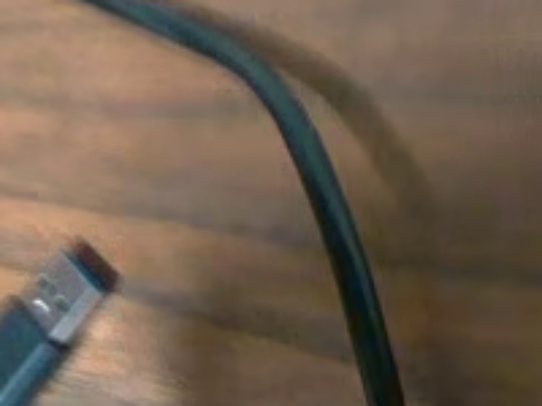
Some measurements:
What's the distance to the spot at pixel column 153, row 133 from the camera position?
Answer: Looks like 155 millimetres.
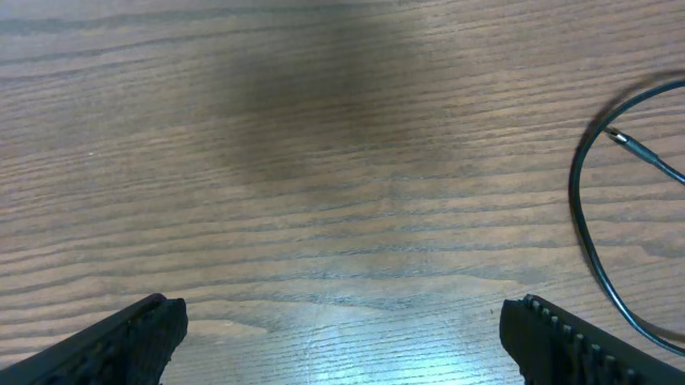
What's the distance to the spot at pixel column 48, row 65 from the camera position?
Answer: Looks like 236 millimetres.
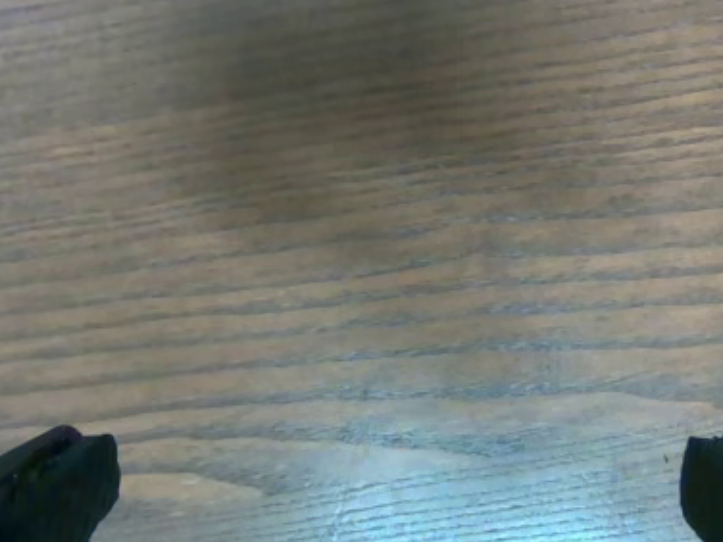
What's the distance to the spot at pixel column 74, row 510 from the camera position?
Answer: Looks like 90 millimetres.
